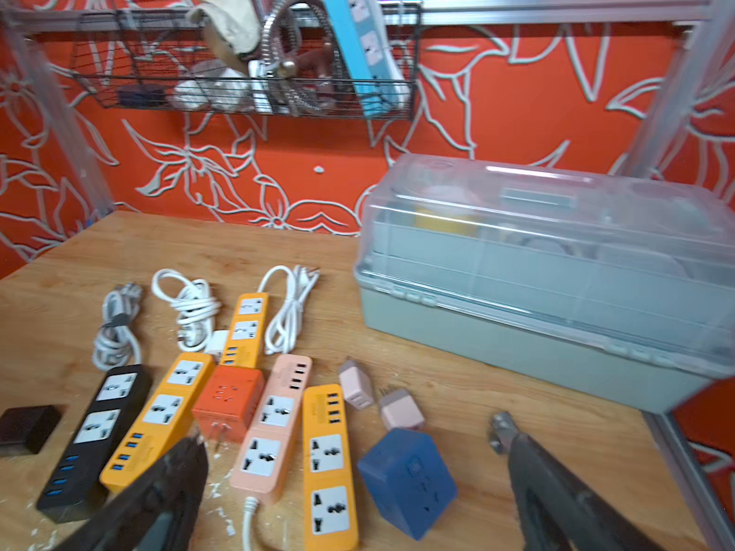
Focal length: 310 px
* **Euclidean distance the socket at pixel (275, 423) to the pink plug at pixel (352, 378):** 10.3 cm
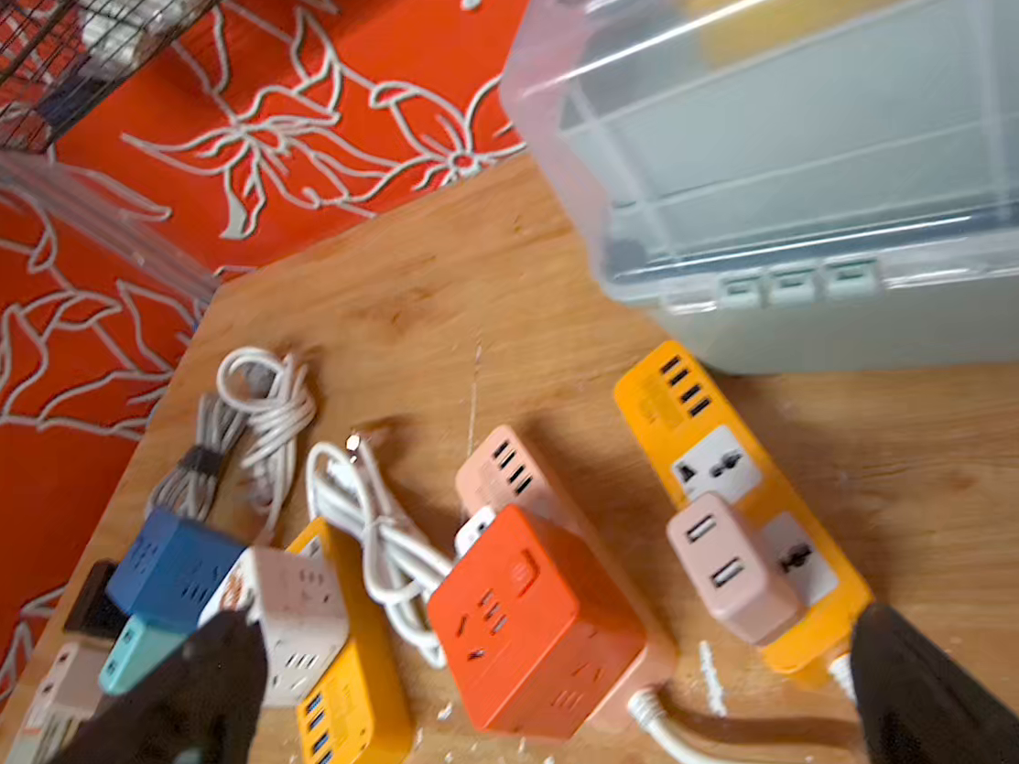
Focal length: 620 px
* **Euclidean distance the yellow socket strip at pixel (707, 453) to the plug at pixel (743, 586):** 8.9 cm
